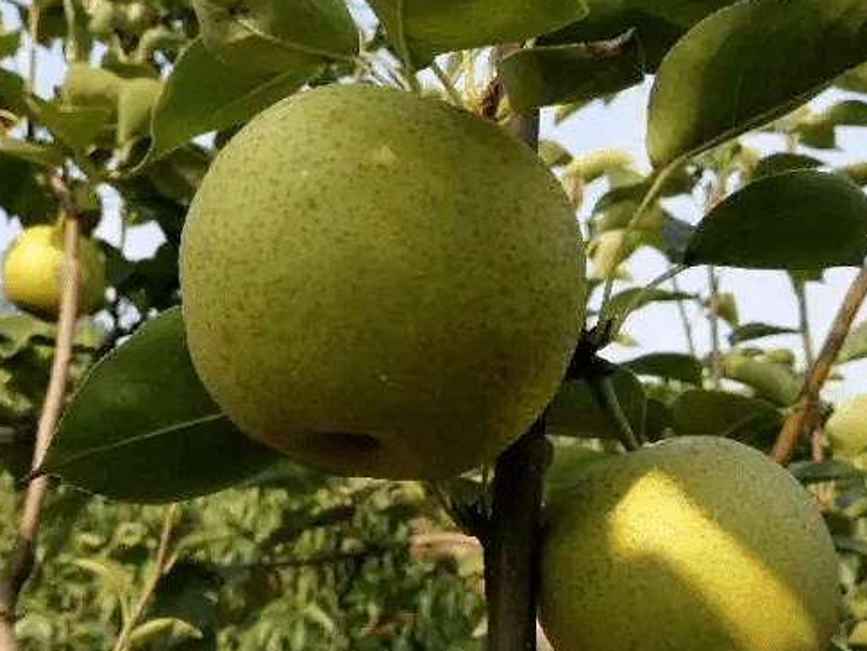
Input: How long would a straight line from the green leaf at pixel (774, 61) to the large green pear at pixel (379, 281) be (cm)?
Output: Approx. 10.9 centimetres
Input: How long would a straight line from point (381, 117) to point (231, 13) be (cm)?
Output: Approx. 3.9 centimetres
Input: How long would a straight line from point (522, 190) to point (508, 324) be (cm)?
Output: Approx. 3.0 centimetres
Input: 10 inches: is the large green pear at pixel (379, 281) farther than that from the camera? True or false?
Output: True
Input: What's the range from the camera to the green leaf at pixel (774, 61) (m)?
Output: Approx. 0.465 metres
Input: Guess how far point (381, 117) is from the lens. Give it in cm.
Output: Approx. 44.5 centimetres
